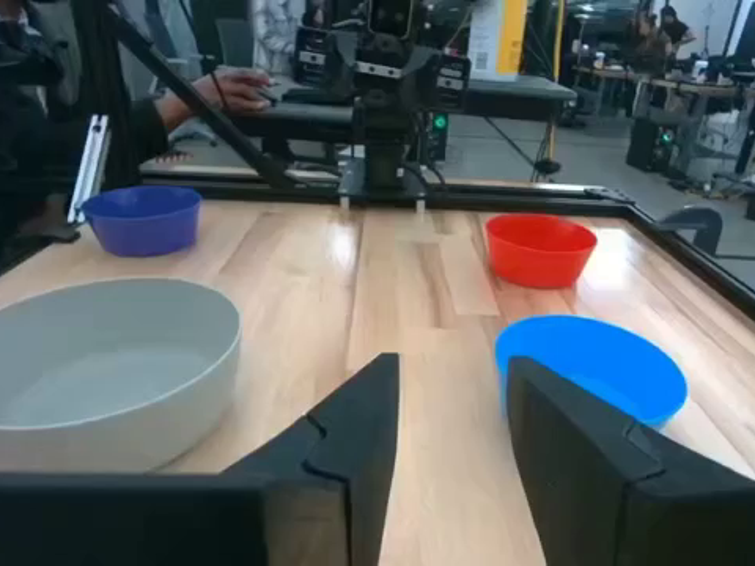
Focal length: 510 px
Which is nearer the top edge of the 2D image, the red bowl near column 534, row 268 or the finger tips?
The red bowl near column 534, row 268.
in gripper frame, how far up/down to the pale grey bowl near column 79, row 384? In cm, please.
Down: 12.1 cm.
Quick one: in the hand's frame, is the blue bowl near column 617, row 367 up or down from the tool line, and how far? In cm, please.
Down: 12.8 cm.
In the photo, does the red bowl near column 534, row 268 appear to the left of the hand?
No.
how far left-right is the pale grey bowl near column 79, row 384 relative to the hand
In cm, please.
Left: 23.1 cm.
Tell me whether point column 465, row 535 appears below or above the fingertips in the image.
Below.
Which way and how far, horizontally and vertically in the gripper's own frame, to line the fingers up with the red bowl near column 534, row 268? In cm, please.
Right: 10.9 cm and down: 10.8 cm.
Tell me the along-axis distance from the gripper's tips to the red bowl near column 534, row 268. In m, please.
0.394 m.
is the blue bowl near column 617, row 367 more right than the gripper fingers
Yes.
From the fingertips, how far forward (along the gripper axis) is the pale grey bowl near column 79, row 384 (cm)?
19.3 cm.
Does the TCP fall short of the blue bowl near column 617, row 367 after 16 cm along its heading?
Yes.
